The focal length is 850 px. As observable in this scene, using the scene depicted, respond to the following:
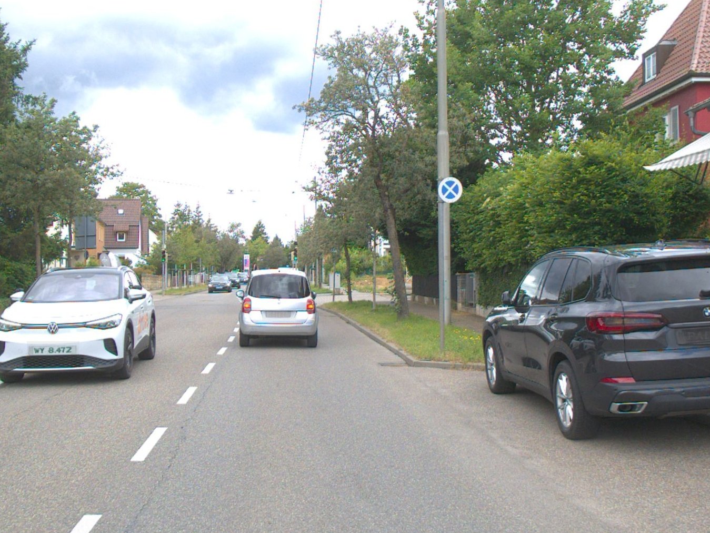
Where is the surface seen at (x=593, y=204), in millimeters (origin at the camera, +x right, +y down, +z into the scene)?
(4762, -1185, 17233)

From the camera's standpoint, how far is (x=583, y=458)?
24.2ft

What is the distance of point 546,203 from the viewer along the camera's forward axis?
19.1 meters

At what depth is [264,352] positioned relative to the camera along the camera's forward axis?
55.0 feet

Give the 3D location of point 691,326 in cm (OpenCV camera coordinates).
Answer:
(284, 49, 730)

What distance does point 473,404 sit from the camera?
33.9 feet

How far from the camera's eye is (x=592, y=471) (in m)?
6.95

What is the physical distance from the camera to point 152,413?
9552 mm

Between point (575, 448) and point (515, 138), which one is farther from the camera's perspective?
point (515, 138)

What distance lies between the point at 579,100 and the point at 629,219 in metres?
10.3

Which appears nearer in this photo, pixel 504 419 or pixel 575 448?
pixel 575 448

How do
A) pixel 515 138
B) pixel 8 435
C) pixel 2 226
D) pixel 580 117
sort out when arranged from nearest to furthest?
pixel 8 435 → pixel 580 117 → pixel 515 138 → pixel 2 226

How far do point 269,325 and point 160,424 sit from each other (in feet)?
26.1

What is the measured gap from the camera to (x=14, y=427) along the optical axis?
8681 millimetres

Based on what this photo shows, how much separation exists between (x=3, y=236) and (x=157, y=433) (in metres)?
31.5

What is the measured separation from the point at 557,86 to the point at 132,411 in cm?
2098

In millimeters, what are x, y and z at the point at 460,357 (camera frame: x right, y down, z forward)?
(1753, 1440, 14213)

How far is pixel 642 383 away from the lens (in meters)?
7.36

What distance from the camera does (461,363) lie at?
13.9m

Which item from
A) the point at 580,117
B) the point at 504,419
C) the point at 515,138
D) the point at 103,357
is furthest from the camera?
the point at 515,138

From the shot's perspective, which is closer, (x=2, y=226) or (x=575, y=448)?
(x=575, y=448)

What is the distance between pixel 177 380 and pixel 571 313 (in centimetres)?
635

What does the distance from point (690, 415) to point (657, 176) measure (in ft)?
38.3
